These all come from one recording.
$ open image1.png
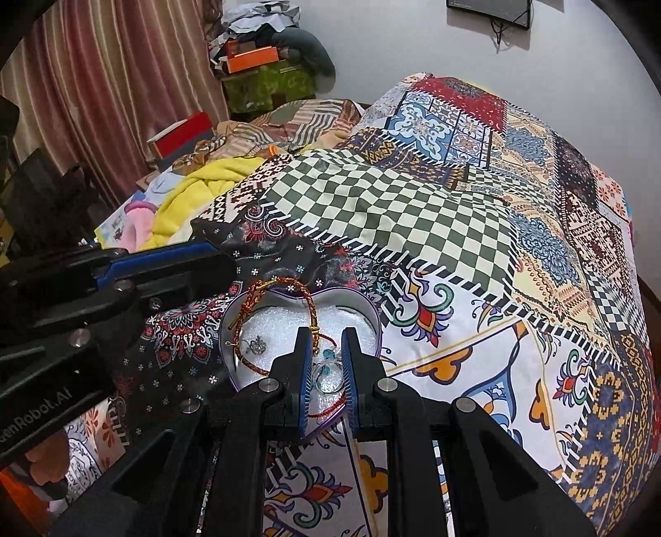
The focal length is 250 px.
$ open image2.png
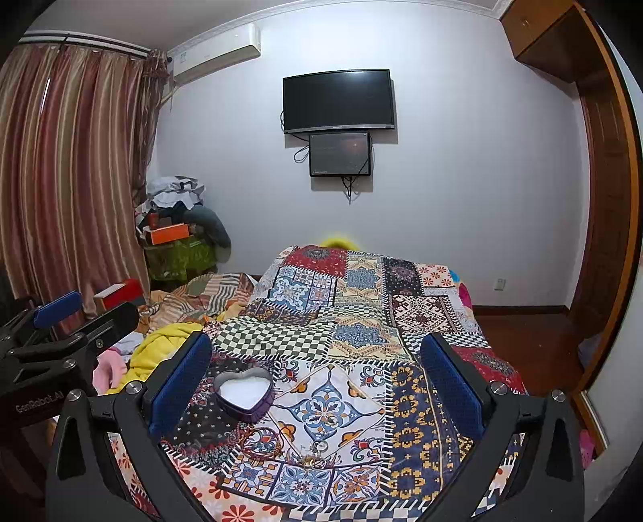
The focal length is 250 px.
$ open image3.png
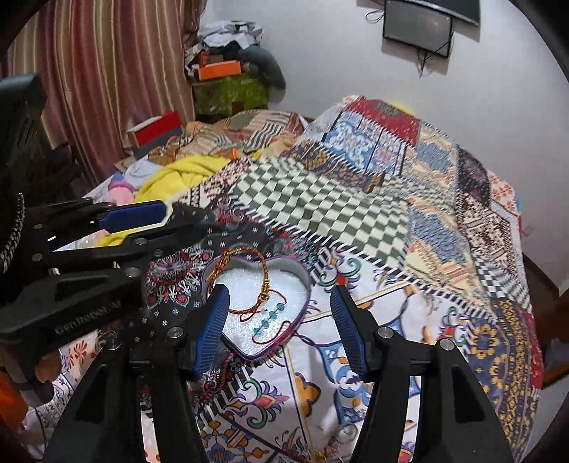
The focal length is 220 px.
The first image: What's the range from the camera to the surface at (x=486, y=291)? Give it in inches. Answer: approximately 6.2 inches
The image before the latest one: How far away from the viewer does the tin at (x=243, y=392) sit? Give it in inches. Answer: approximately 13.9 inches
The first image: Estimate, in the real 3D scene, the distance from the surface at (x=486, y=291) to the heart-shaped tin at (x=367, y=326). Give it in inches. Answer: approximately 3.7 inches
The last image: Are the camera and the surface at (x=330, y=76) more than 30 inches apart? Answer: yes
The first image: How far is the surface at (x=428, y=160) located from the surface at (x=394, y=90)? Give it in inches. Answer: approximately 10.5 inches
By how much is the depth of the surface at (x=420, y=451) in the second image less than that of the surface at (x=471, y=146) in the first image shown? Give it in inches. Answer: 7.9 inches
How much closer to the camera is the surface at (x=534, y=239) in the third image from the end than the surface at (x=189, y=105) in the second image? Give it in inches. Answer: 56.6 inches
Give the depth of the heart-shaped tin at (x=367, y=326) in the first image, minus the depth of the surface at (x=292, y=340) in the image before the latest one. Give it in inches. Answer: -13.1 inches
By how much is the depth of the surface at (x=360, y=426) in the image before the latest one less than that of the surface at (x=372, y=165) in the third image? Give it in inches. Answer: 7.2 inches
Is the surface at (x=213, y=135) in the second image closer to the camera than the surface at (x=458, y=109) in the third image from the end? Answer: no
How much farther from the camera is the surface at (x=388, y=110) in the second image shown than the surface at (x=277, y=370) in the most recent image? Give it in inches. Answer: 43.7 inches
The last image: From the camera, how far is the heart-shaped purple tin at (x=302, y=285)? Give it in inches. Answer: approximately 7.7 inches
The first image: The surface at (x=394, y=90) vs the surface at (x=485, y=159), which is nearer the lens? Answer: the surface at (x=485, y=159)
